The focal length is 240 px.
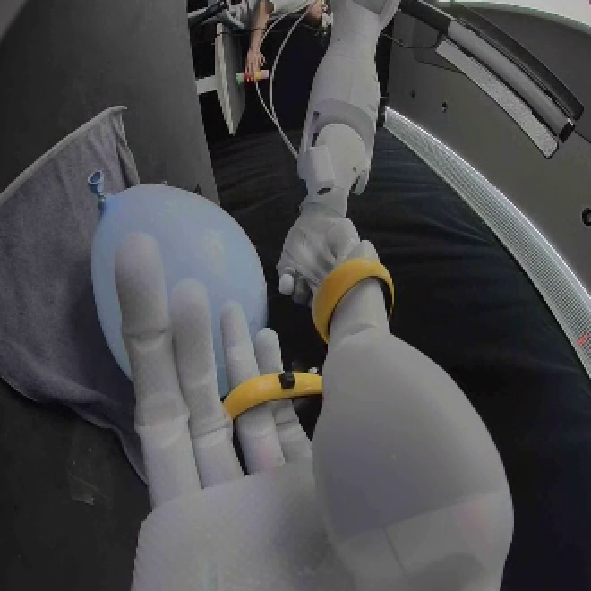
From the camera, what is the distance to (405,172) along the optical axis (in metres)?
1.842

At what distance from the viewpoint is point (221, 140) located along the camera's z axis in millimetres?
2544

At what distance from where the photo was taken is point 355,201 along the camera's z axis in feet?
5.056

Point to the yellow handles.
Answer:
(332, 291)

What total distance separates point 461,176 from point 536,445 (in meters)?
1.641

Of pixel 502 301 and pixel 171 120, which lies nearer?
pixel 171 120

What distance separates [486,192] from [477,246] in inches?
15.77

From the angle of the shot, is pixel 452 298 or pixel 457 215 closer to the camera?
pixel 452 298

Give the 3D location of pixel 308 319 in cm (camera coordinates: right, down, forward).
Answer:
(5.4, 7.8, 97.5)

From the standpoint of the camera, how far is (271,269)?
3.831ft

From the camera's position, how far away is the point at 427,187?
1.701 meters

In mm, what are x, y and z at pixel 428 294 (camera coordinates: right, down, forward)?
(632, -20, 1041)

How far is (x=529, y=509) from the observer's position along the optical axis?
0.427 metres

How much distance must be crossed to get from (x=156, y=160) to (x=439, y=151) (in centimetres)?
218.9

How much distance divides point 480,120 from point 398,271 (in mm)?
1253

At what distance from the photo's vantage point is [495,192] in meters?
1.247

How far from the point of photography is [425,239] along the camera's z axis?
1294mm

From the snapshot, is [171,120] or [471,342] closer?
[171,120]
